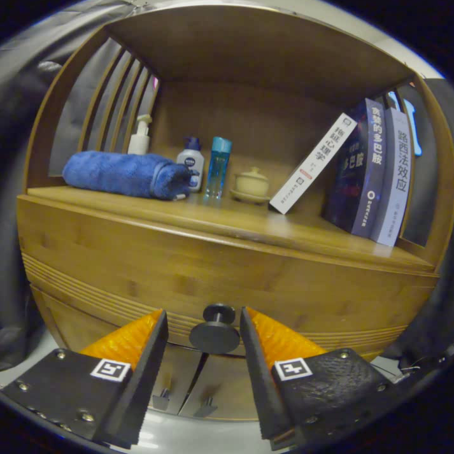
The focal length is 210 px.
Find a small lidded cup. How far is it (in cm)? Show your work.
Location: (252, 183)
Opposite edges: (234, 181), (268, 188)
Size in the image = sqrt((268 - 234)^2 + (188 - 181)^2) = 35 px
Real size: about 6.7 cm
Distance = focal length * real size / size in the image = 210 * 6.7 / 35 = 40.2 cm
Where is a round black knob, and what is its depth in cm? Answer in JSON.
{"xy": [214, 330], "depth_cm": 12.3}
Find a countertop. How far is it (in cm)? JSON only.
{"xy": [254, 228], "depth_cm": 17.2}
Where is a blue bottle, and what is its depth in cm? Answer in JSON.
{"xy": [218, 167], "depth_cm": 39.6}
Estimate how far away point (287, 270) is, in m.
0.154
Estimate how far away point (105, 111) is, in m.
0.291
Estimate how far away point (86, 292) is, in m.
0.176
